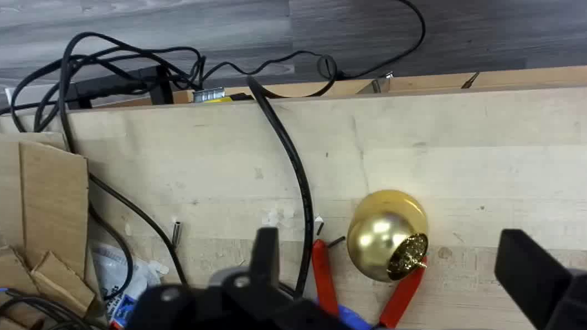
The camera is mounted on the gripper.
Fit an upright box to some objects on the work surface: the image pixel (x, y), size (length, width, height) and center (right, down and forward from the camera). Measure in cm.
- gold metallic cup: [387, 235]; [6.2, 5.7, 7.1]; [8.0, 5.6, 33.6] cm

